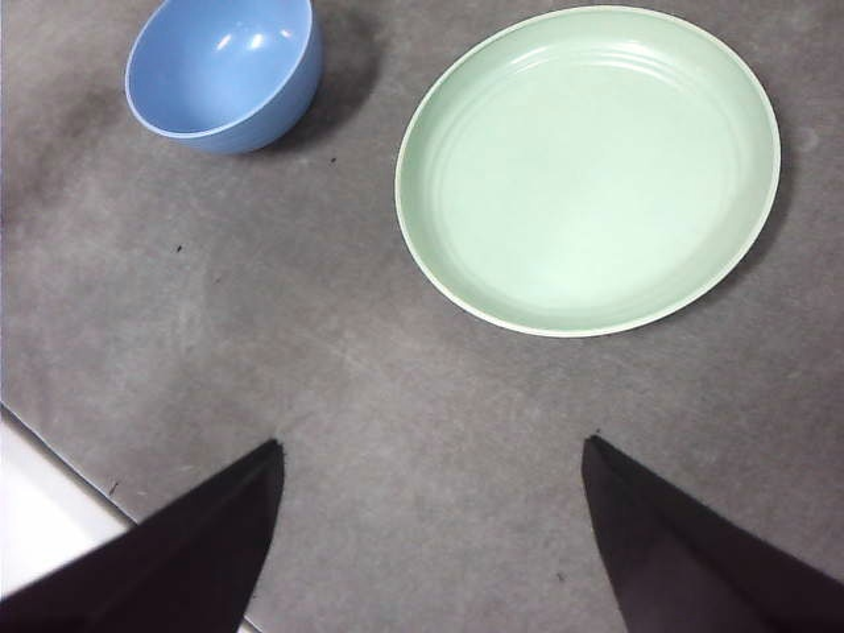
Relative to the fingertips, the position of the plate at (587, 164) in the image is higher.
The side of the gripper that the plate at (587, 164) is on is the right.
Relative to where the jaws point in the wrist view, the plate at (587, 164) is 2.9cm up.
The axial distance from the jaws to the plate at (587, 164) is 24.6cm.
